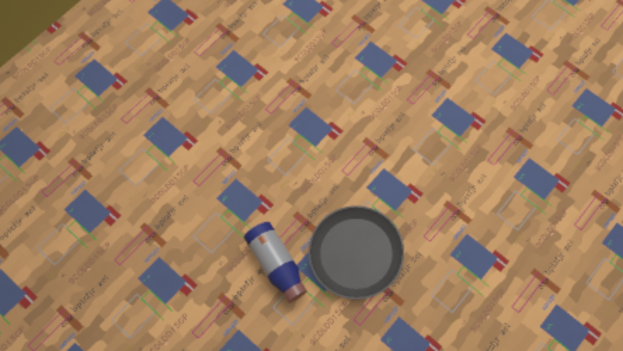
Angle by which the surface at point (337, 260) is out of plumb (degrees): 90
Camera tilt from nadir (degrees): 21
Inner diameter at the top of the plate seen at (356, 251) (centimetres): 13.1
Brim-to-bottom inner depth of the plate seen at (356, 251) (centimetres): 1.2
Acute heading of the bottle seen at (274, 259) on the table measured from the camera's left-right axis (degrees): 59
